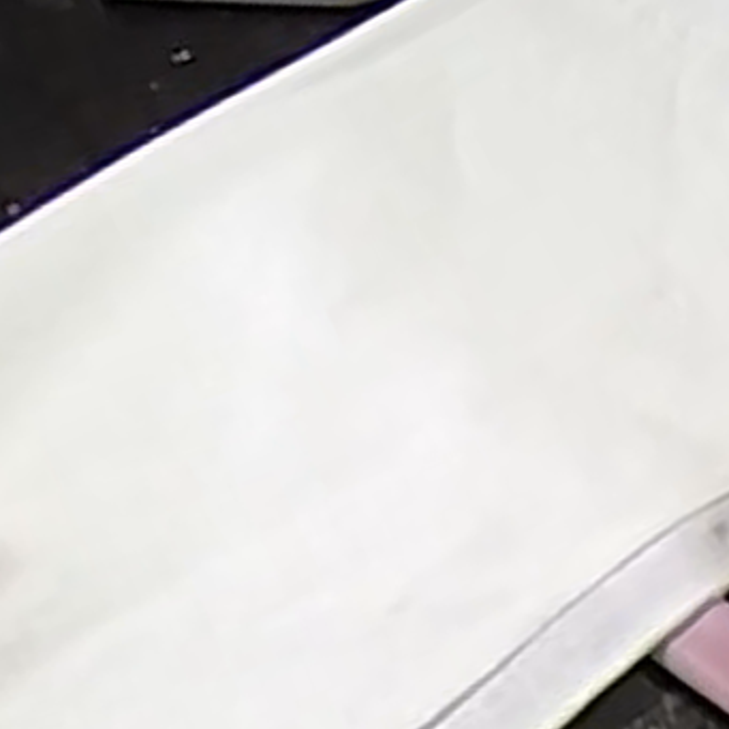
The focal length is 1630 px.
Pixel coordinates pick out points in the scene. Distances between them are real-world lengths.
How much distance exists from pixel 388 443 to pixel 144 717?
0.040m

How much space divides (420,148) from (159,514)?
0.210ft

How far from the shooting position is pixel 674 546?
0.545 ft

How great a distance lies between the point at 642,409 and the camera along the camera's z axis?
18.0 centimetres

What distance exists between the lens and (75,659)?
6.79 inches

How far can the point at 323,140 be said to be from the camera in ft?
0.718

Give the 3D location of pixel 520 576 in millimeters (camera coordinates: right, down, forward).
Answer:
(16, 22, 168)

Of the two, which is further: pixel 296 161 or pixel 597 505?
pixel 296 161

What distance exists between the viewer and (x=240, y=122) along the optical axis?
0.223 metres

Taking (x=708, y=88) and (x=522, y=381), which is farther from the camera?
(x=708, y=88)

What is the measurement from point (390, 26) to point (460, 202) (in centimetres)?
3.9

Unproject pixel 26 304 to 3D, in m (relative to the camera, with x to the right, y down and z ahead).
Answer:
(-0.042, -0.007, 0.205)

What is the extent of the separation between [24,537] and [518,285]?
0.065 m

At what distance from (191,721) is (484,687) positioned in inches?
1.18

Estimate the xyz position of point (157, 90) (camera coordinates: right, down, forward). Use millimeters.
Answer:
(-30, -40, 242)

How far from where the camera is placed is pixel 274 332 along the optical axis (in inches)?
7.82

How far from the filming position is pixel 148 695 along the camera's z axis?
16.9cm

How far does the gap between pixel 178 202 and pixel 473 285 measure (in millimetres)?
42

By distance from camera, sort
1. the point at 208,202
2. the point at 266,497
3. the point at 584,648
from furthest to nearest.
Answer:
the point at 208,202 > the point at 266,497 > the point at 584,648

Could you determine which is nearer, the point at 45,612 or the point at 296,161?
the point at 45,612

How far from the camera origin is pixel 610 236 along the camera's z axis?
0.202 m

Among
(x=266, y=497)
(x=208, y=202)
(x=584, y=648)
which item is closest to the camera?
(x=584, y=648)

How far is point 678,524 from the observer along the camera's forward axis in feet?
0.551
